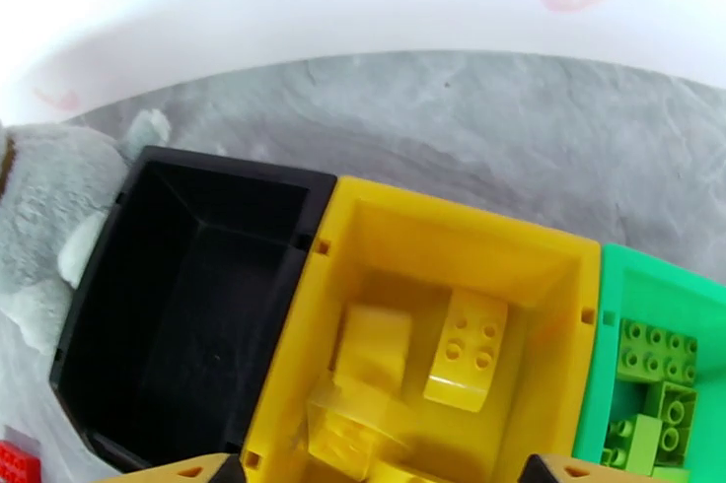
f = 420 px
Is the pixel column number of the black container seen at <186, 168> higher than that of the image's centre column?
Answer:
No
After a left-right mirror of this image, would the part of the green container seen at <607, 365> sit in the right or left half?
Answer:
Left
